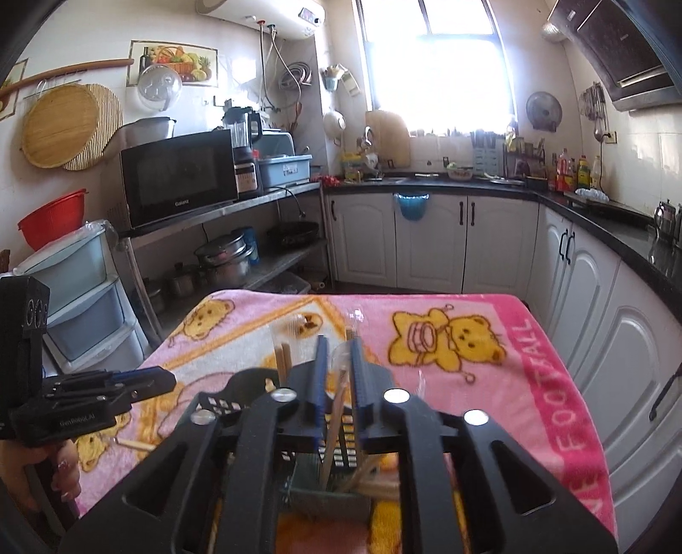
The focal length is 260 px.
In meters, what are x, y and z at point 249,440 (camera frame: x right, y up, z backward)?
(-0.023, -0.042, -0.056)

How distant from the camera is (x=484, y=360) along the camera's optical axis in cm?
36.2

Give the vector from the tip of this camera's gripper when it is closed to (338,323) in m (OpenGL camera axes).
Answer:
(-0.002, -0.048, -0.386)

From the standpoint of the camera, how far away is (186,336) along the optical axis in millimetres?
510

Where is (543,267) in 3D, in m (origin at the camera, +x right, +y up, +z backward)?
(0.990, 0.061, -0.976)

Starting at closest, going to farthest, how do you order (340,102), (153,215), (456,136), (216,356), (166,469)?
(166,469) → (216,356) → (153,215) → (456,136) → (340,102)

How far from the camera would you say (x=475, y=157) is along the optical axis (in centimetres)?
148.5

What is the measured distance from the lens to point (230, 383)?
19.7 cm

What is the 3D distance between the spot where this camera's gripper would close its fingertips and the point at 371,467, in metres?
0.086

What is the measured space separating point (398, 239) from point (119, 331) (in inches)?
55.14

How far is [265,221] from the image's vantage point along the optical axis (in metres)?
1.630

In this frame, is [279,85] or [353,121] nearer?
[279,85]

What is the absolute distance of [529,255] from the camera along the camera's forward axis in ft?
3.741

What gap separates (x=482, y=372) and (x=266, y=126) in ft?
5.344

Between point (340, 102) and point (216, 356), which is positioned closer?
point (216, 356)

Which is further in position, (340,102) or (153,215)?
(340,102)

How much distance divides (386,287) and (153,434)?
150.4cm

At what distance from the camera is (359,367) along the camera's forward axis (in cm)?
9.6

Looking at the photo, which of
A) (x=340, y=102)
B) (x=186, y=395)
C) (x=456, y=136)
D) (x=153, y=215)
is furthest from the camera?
(x=340, y=102)

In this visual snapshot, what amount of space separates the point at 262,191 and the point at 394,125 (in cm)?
119.1

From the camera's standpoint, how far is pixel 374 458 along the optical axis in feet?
0.434

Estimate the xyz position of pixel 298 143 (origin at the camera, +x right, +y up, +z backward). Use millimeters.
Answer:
(-288, 986, -1692)

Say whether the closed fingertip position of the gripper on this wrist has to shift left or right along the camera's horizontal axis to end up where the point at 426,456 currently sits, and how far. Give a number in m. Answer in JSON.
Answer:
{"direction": "right", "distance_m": 0.020}

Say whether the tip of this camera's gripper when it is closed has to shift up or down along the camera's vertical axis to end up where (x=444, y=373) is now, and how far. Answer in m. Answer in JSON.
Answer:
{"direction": "down", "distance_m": 0.104}

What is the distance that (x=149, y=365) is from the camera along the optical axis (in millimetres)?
413

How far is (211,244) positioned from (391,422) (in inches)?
44.90

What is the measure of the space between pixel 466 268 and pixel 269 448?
149.8 cm
